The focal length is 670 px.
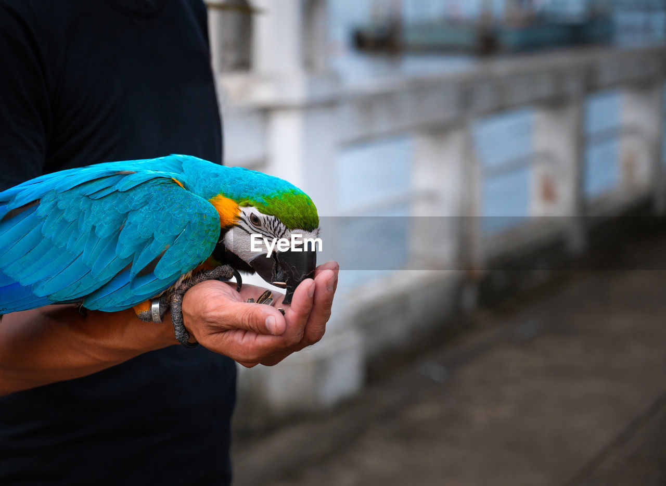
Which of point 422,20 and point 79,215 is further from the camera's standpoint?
point 422,20

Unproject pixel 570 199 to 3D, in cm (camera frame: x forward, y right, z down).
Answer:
(509, 181, -34)

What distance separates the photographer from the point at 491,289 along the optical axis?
14.7 ft

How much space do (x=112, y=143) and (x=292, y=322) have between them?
0.49 metres

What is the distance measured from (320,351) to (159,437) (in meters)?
1.93

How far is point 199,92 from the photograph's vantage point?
122 cm

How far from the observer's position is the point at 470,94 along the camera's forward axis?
13.3 ft

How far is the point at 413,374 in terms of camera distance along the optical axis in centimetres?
371

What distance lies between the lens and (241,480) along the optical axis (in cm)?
277

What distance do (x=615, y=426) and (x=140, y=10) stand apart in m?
2.95

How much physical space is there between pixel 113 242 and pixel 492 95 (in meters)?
3.68

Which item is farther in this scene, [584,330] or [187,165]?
[584,330]

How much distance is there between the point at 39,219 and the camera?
950mm

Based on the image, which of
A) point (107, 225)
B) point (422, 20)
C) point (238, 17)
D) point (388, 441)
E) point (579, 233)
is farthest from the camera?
point (422, 20)

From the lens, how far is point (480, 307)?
4.45 meters

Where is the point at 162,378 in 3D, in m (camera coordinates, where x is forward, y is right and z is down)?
(1.17, -0.30, 0.24)

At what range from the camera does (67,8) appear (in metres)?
1.00

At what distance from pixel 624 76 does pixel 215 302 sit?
219 inches

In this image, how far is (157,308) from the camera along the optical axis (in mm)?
948

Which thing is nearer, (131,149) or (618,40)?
(131,149)

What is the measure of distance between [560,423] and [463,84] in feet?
6.53

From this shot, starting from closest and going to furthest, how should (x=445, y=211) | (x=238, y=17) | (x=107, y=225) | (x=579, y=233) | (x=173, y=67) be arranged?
(x=107, y=225), (x=173, y=67), (x=238, y=17), (x=445, y=211), (x=579, y=233)

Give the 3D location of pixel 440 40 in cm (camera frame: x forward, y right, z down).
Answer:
(1877, 302, -571)
